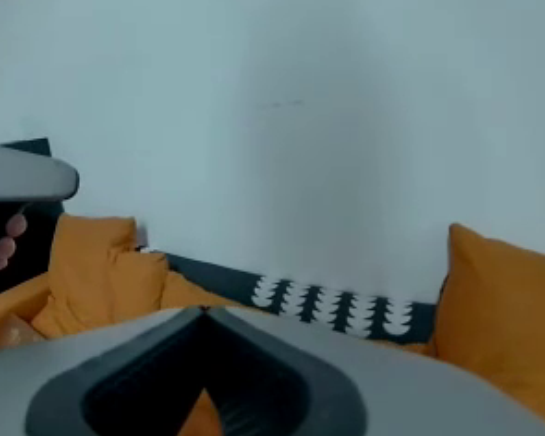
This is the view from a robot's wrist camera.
**Question:** Estimate the true distance between the spot at pixel (278, 19) and the spot at pixel (104, 326). Use inches. Round it.
**Answer:** approx. 33 inches

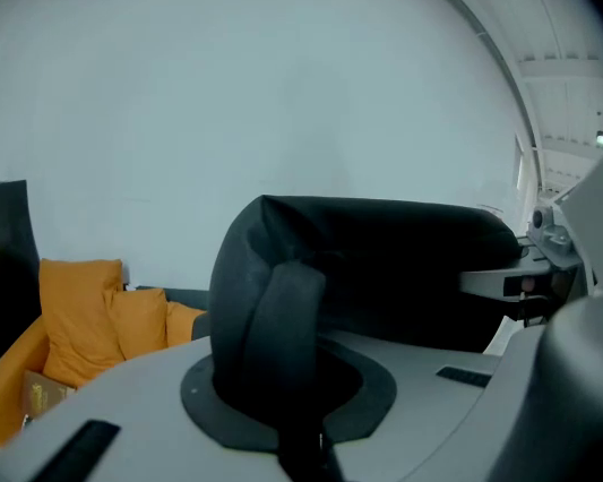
**Question:** Estimate the true distance between the spot at pixel (151, 325) and the spot at pixel (225, 221). Use inches. Round it.
**Answer:** approx. 14 inches

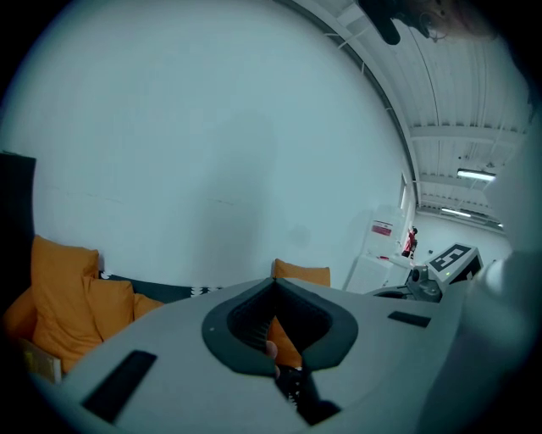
**Question:** Estimate the true distance between the spot at pixel (238, 175) and the spot at pixel (165, 246). Use inches. Round it.
**Answer:** approx. 15 inches

